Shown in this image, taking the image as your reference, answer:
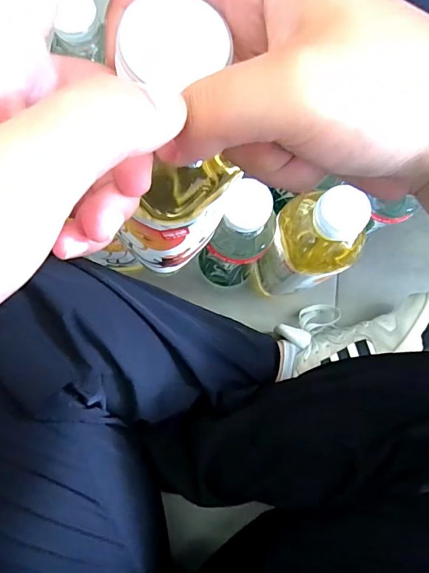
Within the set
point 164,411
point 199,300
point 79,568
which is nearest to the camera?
point 79,568

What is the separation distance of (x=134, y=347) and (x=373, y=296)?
35.4cm

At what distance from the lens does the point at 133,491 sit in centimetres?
35.5

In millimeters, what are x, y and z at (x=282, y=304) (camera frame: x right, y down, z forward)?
(91, 24, 555)

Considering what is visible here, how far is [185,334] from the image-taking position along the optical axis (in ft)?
1.229

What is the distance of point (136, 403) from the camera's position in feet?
1.132

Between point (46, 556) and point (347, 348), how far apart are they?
336 millimetres

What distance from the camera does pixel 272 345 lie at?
0.457m

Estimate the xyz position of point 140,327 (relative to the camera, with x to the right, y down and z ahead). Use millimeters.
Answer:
(-60, 33, 341)

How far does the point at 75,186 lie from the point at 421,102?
9.7 cm

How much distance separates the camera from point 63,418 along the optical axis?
0.300 meters

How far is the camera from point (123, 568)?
330 millimetres

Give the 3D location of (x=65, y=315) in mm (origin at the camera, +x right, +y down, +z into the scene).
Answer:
(-103, 20, 289)

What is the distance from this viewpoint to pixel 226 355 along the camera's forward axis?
40.5 centimetres

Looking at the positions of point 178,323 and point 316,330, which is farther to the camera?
point 316,330

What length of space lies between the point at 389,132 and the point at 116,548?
34.8cm

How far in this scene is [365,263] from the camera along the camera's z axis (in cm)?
55.3

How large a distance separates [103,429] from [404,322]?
33.1cm

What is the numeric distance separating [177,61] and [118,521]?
0.329 m

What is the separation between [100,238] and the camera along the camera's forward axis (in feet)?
0.480

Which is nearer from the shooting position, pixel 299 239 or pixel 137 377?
pixel 137 377

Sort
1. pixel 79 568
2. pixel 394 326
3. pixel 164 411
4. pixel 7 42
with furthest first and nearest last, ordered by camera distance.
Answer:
1. pixel 394 326
2. pixel 164 411
3. pixel 79 568
4. pixel 7 42
